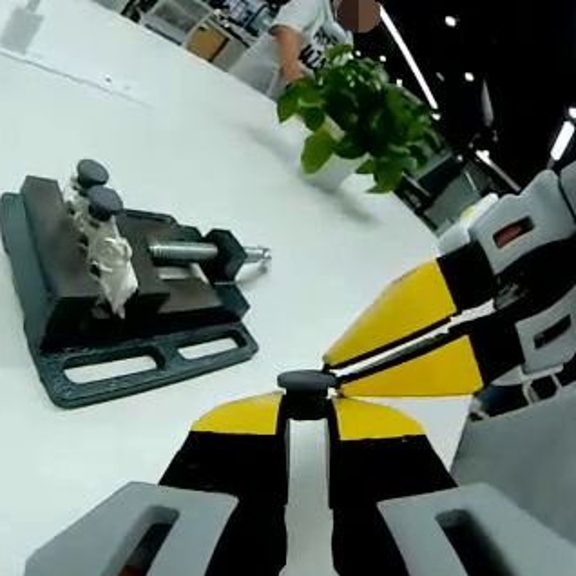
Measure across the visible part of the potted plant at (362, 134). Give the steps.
Real size ≈ 29.9 cm
Edges: (300, 80), (403, 171)
Apparent size = √((403 − 300)² + (171 − 80)²) = 137 px
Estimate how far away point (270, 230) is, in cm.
46.6
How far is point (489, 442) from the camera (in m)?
0.339
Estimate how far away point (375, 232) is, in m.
0.897
